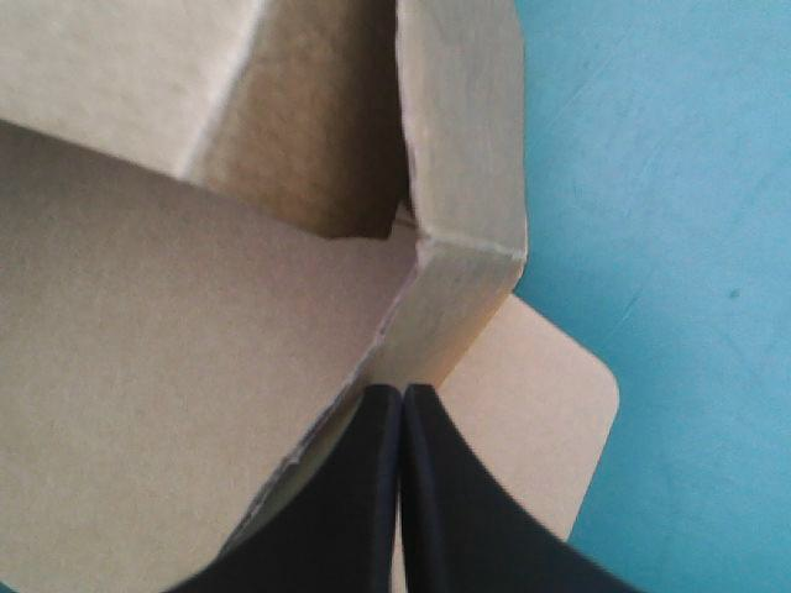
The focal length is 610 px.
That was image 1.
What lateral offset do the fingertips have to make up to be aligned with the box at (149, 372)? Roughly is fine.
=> 13 centimetres to the left
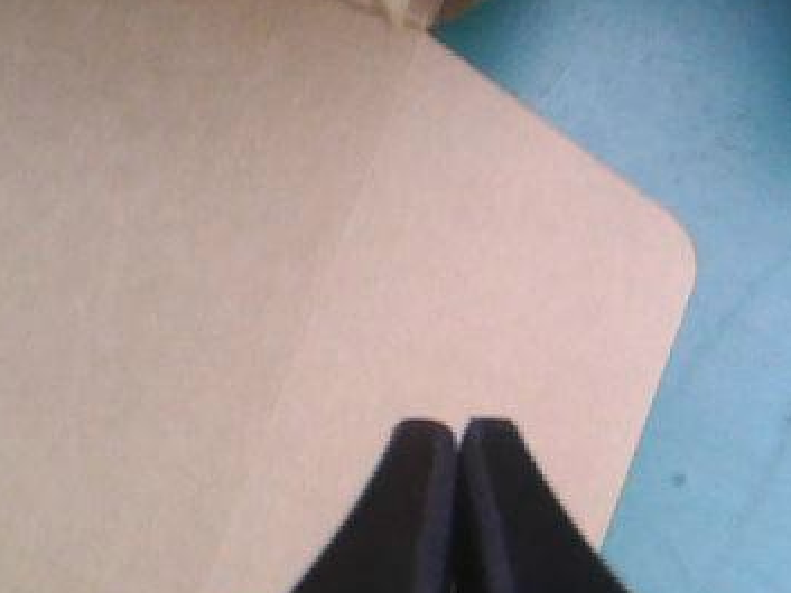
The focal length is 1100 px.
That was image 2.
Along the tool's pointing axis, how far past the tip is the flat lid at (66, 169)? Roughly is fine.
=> 20 centimetres
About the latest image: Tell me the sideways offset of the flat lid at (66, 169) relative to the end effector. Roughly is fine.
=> 11 centimetres to the left
